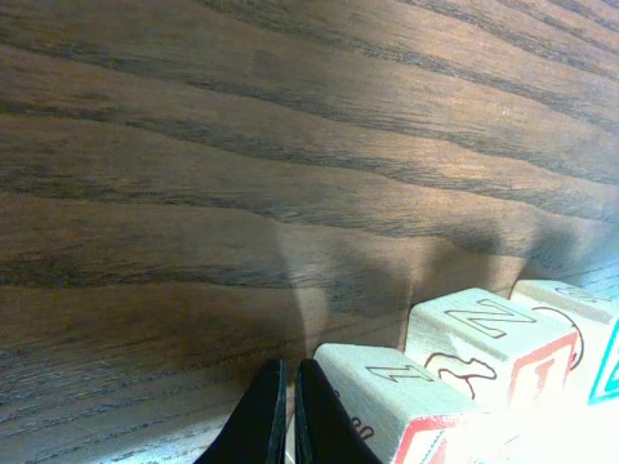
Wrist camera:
Next, the distance between the point at (577, 392) and the point at (244, 273). (Unit: cm) Number only. 10.5
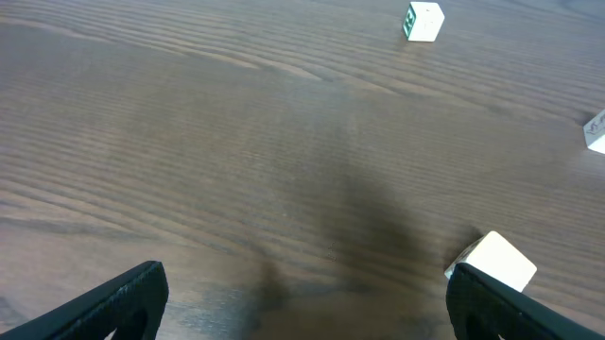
Next, the distance between the point at (528, 234) and the point at (424, 315). (Unit: cm) Number only. 10.3
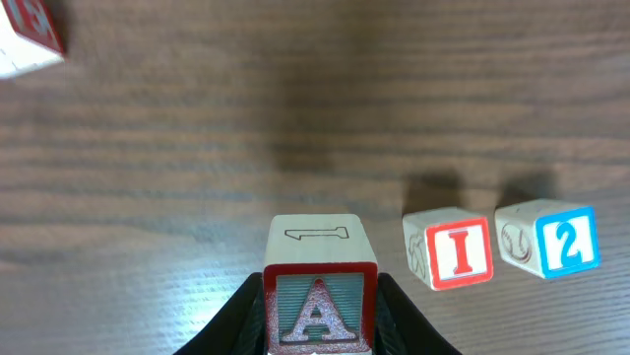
Next, the distance between the point at (60, 50) and the point at (279, 253). (Unit: cm) Number only. 15.8
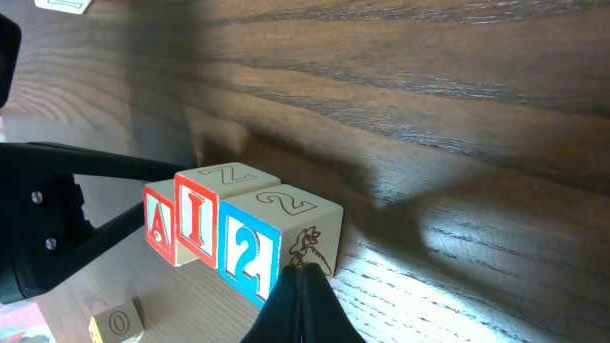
Next, the distance between the point at (205, 70) and the point at (521, 165). (Unit: cm) Number only. 13.1
